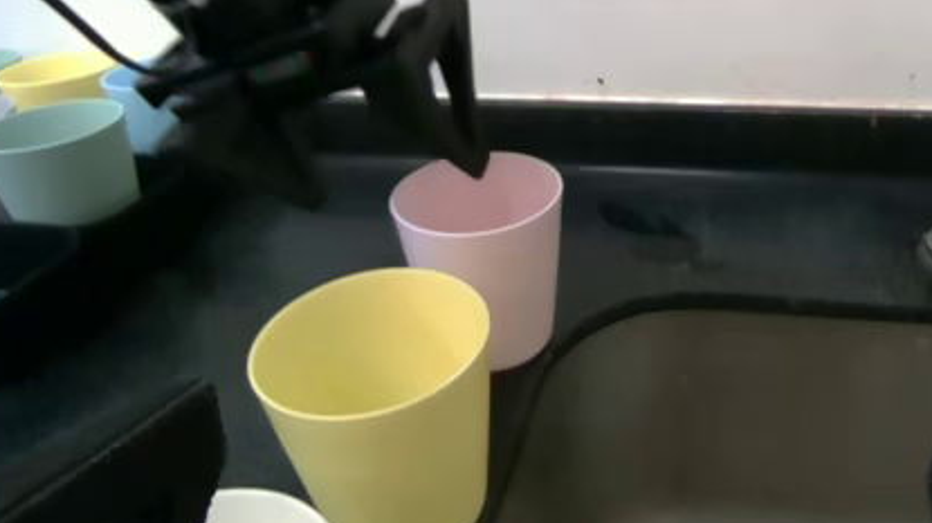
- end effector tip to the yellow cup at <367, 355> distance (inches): 7.8
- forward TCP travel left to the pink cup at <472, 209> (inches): 9.4
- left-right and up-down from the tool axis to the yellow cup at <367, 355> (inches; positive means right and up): -3.2, -4.5
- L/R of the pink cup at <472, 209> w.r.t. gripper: left
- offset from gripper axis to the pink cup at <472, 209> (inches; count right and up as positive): -2.2, -4.3
